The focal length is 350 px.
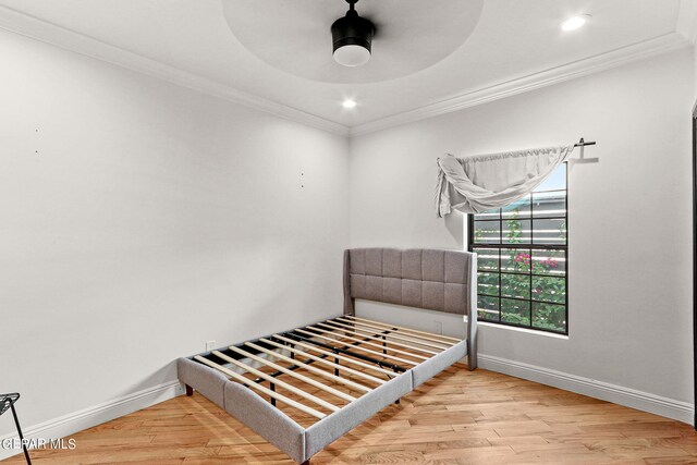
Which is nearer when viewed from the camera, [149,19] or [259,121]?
[149,19]

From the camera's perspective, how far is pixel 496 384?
2.96 m

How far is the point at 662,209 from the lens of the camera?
8.02ft

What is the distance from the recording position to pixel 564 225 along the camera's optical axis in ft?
9.64

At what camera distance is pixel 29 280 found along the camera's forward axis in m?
2.17

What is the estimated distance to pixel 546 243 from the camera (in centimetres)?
307

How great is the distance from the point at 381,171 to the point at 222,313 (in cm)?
230

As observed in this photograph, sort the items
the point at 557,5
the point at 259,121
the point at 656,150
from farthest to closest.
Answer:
the point at 259,121 → the point at 656,150 → the point at 557,5

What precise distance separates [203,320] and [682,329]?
3.55 m

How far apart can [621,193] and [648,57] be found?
963 millimetres

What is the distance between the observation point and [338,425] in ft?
6.33

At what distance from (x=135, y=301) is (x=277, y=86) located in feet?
6.98

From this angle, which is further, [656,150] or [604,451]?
[656,150]

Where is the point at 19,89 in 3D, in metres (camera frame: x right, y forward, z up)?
(-2.01, 2.15, 0.87)

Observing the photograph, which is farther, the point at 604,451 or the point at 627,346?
the point at 627,346

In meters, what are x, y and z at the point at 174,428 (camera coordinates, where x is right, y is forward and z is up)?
(-1.17, 2.38, -1.32)

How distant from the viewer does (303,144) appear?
3895 millimetres

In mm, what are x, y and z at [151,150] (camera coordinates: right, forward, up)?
(-1511, 2713, 628)

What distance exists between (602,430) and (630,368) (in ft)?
1.88

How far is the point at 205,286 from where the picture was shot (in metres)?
3.02

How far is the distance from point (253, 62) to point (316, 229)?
6.10 ft

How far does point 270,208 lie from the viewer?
356 centimetres

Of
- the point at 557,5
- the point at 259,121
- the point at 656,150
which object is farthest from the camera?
the point at 259,121
